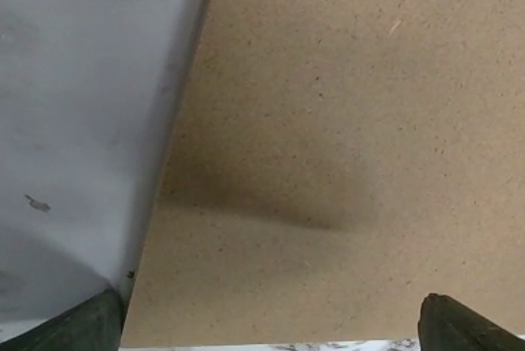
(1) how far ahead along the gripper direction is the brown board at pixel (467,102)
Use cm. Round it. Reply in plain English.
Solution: In the gripper's forward direction, the gap from the tips to the brown board measures 4 centimeters.
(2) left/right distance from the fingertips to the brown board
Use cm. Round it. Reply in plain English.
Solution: The lateral offset of the brown board from the gripper fingertips is 5 centimeters right.
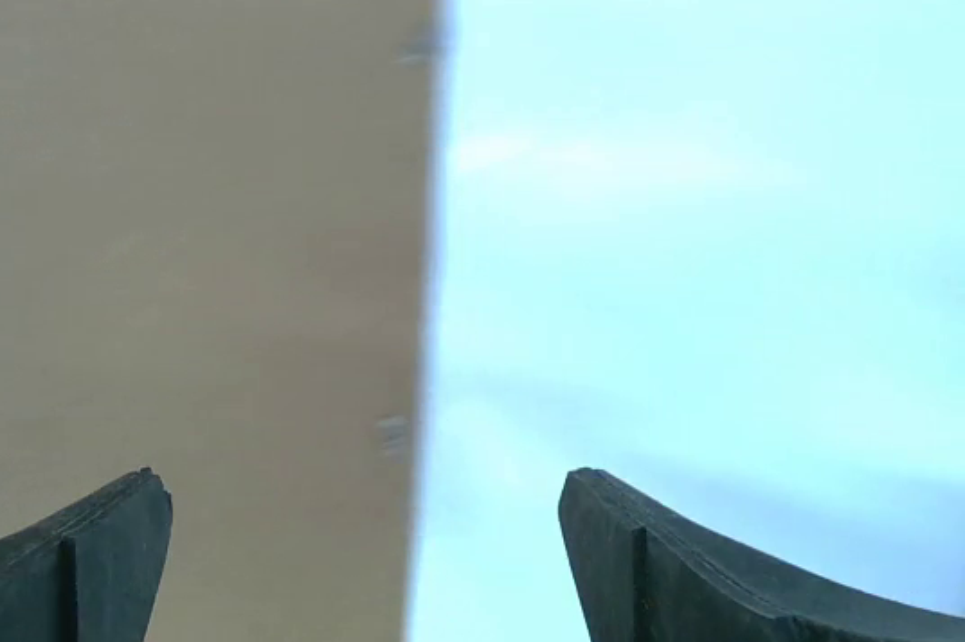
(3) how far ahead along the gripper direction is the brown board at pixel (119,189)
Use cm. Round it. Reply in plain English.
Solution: In the gripper's forward direction, the gap from the tips to the brown board measures 15 centimeters.
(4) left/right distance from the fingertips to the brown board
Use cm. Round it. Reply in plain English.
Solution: The lateral offset of the brown board from the gripper fingertips is 10 centimeters left.
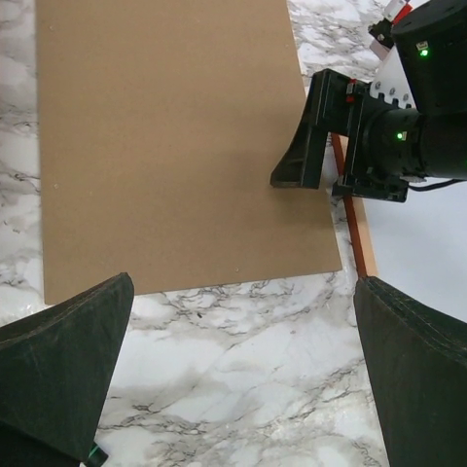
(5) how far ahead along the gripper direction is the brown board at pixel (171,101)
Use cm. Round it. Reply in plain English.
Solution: In the gripper's forward direction, the gap from the tips to the brown board at pixel (171,101) measures 31 centimeters.
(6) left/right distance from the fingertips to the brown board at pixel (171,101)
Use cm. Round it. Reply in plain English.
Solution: The lateral offset of the brown board at pixel (171,101) from the gripper fingertips is 9 centimeters left.
